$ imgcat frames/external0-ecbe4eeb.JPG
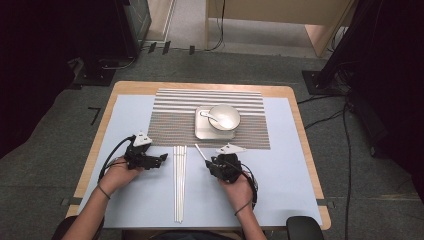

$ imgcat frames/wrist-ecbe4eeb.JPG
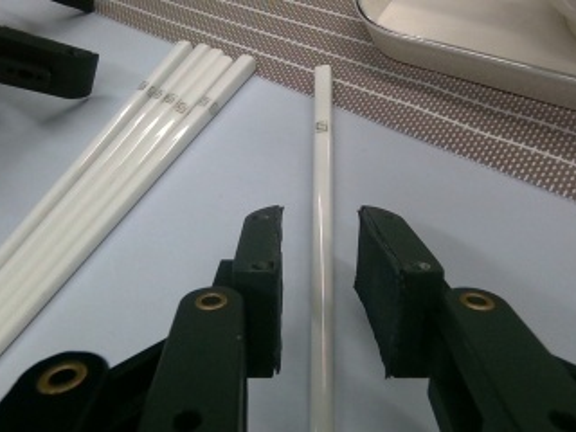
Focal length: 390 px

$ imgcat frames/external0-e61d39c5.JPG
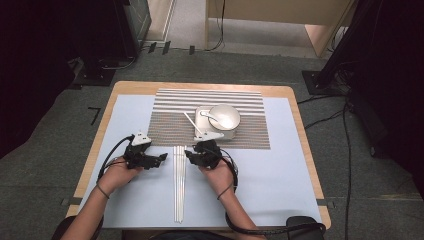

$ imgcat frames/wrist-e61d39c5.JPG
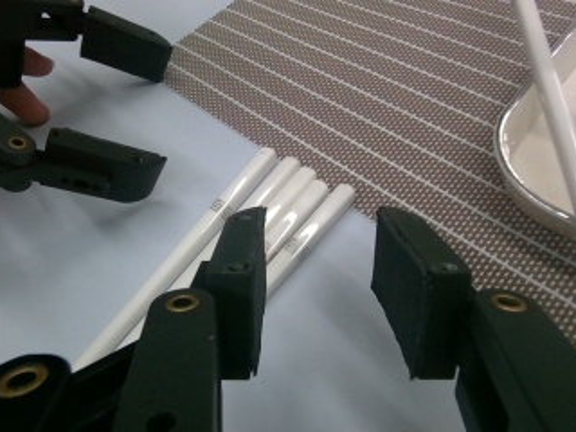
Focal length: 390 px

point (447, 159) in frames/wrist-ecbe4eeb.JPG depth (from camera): 13.7 centimeters
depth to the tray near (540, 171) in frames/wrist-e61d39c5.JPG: 13.9 centimeters
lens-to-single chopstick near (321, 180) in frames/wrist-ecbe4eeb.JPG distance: 13.9 centimeters
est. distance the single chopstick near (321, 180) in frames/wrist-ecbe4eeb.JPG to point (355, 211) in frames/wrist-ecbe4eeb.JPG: 1.6 centimeters
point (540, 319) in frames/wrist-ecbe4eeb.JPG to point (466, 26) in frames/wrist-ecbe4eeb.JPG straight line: 12.3 centimeters
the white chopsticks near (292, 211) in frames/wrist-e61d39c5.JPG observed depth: 14.3 centimeters
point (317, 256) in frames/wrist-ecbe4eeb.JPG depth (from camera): 12.8 centimeters
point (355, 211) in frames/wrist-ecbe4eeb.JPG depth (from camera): 13.4 centimeters
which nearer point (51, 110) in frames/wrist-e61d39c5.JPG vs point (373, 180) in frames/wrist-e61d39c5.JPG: point (373, 180) in frames/wrist-e61d39c5.JPG
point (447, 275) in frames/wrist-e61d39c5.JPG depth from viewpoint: 6.8 centimeters
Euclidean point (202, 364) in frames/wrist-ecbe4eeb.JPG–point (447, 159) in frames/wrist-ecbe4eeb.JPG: 11.5 centimeters
